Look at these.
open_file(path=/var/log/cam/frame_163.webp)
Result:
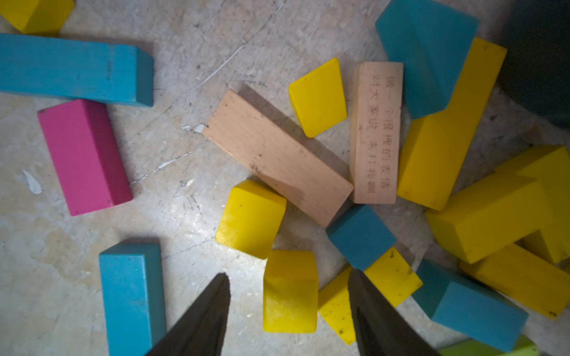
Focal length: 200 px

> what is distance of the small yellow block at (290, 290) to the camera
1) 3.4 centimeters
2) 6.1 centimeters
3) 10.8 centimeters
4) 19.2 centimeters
3
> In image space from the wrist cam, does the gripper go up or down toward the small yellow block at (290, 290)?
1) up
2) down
2
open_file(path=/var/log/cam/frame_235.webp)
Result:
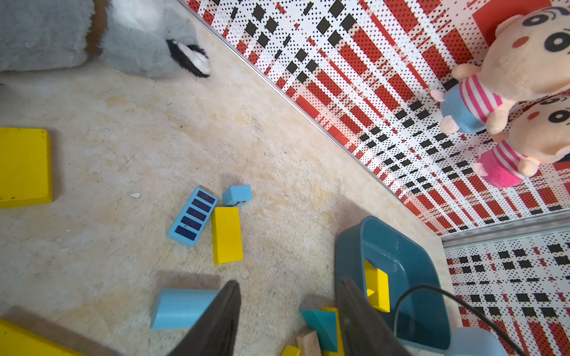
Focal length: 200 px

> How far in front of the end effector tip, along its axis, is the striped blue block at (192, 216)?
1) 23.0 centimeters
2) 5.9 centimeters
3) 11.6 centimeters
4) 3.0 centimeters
3
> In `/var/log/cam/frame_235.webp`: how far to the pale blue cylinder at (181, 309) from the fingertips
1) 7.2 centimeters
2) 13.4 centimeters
2
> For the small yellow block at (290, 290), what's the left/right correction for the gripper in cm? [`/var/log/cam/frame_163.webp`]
0.1 centimeters right
